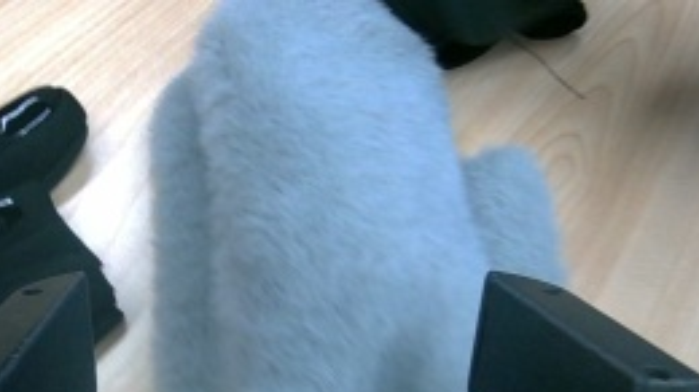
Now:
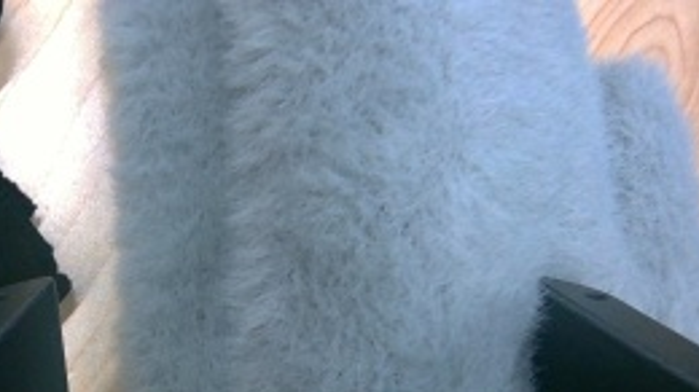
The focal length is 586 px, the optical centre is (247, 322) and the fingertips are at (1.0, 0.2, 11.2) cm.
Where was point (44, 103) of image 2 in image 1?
[110, 196]
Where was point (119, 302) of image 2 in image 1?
[155, 324]
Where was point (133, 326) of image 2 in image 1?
[162, 338]
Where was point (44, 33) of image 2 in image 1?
[112, 151]
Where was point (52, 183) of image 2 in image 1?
[114, 250]
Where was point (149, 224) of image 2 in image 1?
[174, 274]
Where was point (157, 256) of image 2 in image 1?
[178, 293]
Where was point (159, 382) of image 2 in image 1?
[176, 371]
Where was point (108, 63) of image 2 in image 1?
[154, 172]
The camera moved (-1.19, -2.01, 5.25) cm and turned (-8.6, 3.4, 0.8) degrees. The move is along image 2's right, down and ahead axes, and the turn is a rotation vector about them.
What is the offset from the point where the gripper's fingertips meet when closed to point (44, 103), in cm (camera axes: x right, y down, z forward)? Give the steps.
In image 1: (110, 196)
Lens distortion: small
With the camera's turn undone = (110, 196) rotated by (8.6, -3.4, -0.8) degrees = (63, 100)
Shift in x = 63 − 44 = 19 px
Pixels from centre = 63 − 247 = -184 px
Depth = (focal length × move right − pixels from centre × move ahead) / shift = (586 × (-1.19) − (-184) × 5.25) / 19 = (-697.34 − (-966)) / 19 = 268.66 / 19 = 14.1 cm
Right of the camera = (x − centre x) × depth / focal length = (44 − 247) × 14.1 / 586 = -4.9 cm
Down from the camera = (y − centre y) × depth / focal length = (103 − 322) × 14.1 / 586 = -5.3 cm
From the fingertips = (right, down, depth) − fingertips = (-4.9, -5.3, 14.1) − (1.0, 0.2, 11.2) = (-5.9, -5.5, 2.9) cm
Would the fingertips close on that exact spot? no
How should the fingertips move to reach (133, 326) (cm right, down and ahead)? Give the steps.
In image 1: (162, 338)
Lens distortion: small
With the camera's turn undone = (162, 338) rotated by (8.6, -3.4, -0.8) degrees = (125, 251)
Shift in y = 251 − 326 = -75 px
Pixels from centre = 251 − 322 = -71 px
Depth = (focal length × move down − pixels from centre × move ahead) / shift = (586 × (-2.01) − (-71) × 5.25) / (-75) = (-1177.86 − (-372.75)) / (-75) = -805.11 / (-75) = 10.7 cm
Right of the camera = (x − centre x) × depth / focal length = (133 − 247) × 10.7 / 586 = -2.1 cm
Down from the camera = (y − centre y) × depth / focal length = (326 − 322) × 10.7 / 586 = 0.1 cm
From the fingertips = (right, down, depth) − fingertips = (-2.1, 0.1, 10.7) − (1.0, 0.2, 11.2) = (-3.1, -0.1, -0.5) cm
Would the fingertips close on that exact spot? maybe
